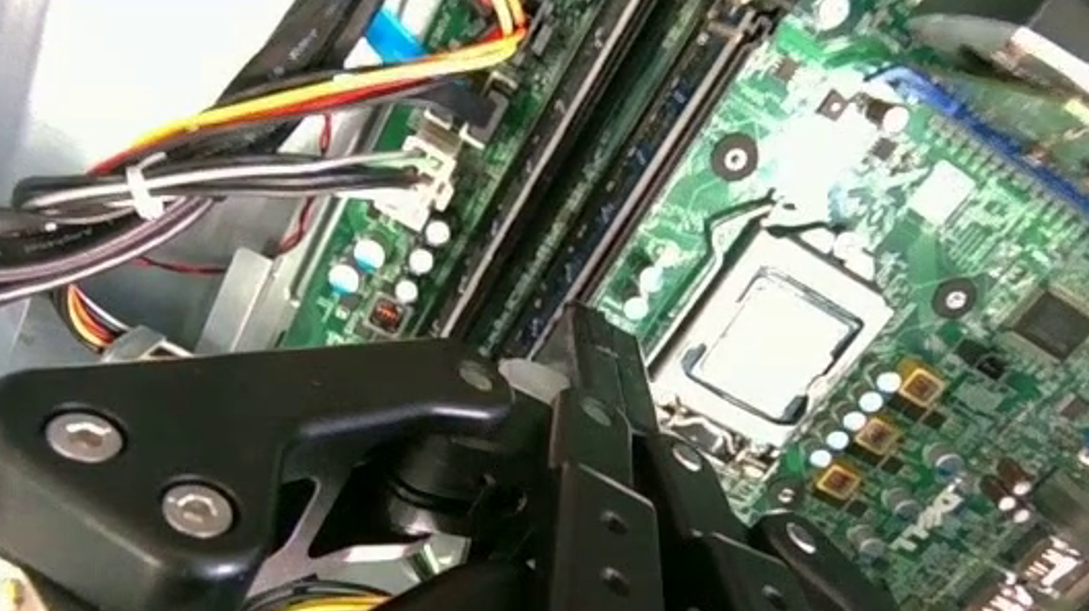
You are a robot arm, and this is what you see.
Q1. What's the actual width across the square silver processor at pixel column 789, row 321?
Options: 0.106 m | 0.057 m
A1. 0.057 m

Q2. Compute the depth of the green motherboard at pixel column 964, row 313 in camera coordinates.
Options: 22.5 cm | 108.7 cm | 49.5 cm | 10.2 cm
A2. 22.5 cm

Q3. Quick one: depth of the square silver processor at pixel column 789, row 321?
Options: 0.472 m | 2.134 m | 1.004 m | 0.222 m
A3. 0.222 m

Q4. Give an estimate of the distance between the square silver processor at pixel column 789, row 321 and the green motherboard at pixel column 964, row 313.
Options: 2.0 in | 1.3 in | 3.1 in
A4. 2.0 in

